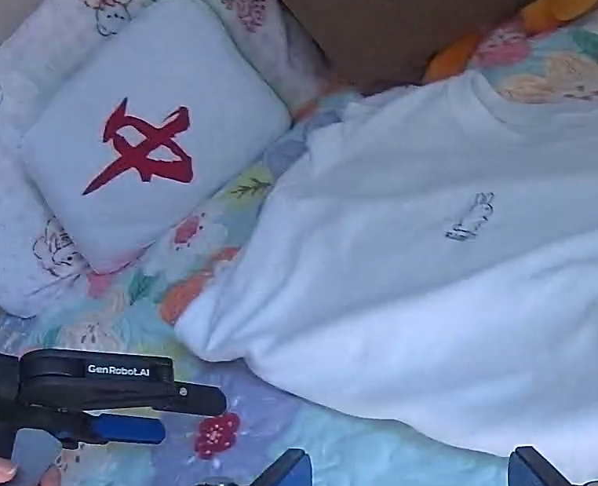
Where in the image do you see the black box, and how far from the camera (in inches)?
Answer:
The camera can't see the black box from here.
Is the separation between the point at x=158, y=462 and the camera under 30 inches? (yes/no)
Answer:
yes
Looking at this photo, what's the depth of the white T-shirt at x=570, y=272? Answer in a sentence.
Answer:
The scene depth at the white T-shirt at x=570, y=272 is 11.9 inches.
How distant is the point at x=136, y=73 from the point at x=430, y=180? Answer in a sentence.
Answer:
From the point at x=430, y=180 to the point at x=136, y=73 it is 15.0 inches.
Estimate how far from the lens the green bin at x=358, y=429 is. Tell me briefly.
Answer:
I don't see any green bin in this image.
